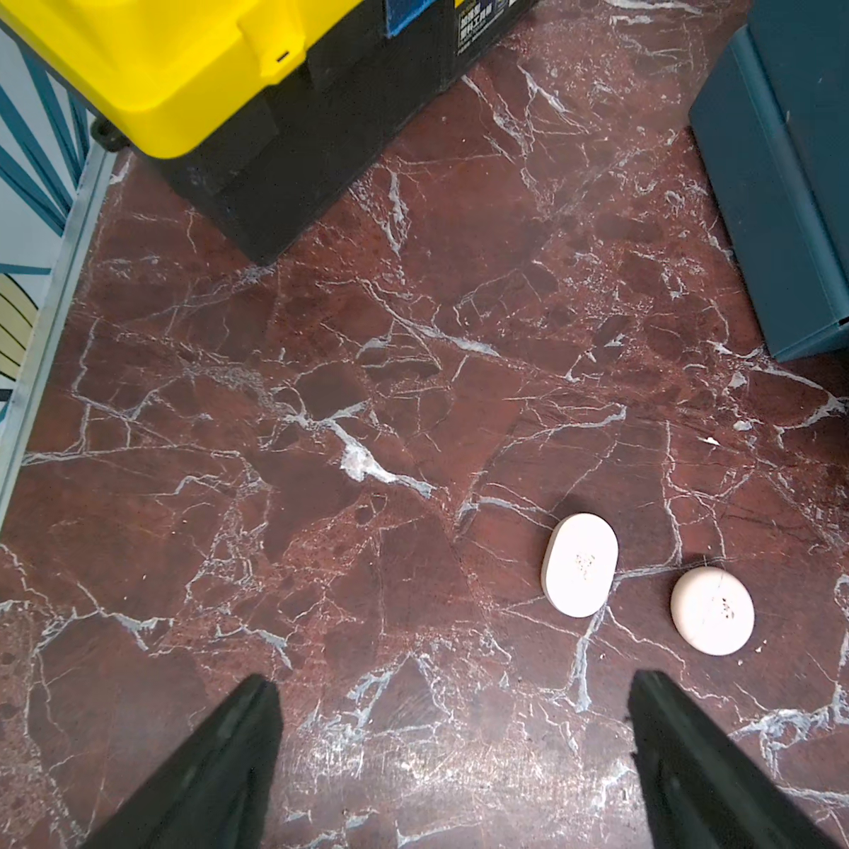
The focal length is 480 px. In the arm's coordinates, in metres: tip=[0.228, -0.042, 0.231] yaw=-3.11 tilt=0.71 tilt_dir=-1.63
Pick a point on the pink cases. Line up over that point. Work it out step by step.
Pink cases: at (579, 564)
Going straight down, the gripper lands at: (425, 591)
Error right in the image ≈ 0.094 m
Error up in the image ≈ 0.017 m
Image right, in the arm's axes = (cos(yaw), sin(yaw)) = (cos(-3.11), sin(-3.11)) = (-1.000, -0.032)
Image up, in the arm's axes = (-sin(yaw), cos(yaw)) = (0.032, -1.000)
Move = error right · image right + error up · image up = 0.094 · (-1.000, -0.032) + 0.017 · (0.032, -1.000) = (-0.093, -0.020) m
Target = tip + move = (0.228, -0.042) + (-0.093, -0.020) = (0.135, -0.062) m
Length of the move = √((-0.093)² + (-0.020)²) = 0.095 m
Lined up before moving (within 0.02 m)? 0.095 ≥ 0.02, so no
